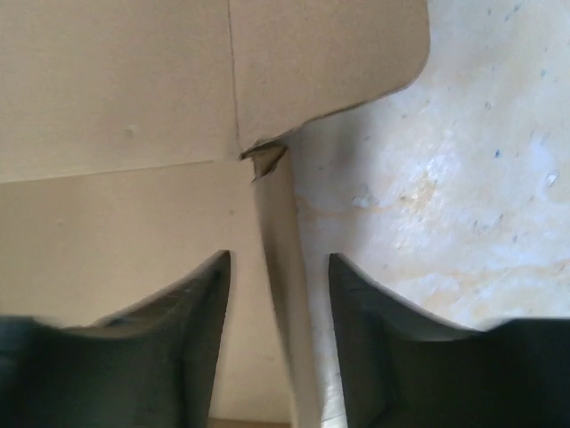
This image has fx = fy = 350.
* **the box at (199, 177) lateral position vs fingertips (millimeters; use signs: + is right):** -41
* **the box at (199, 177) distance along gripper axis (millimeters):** 51
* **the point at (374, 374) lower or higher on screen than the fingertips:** lower
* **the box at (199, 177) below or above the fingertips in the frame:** above
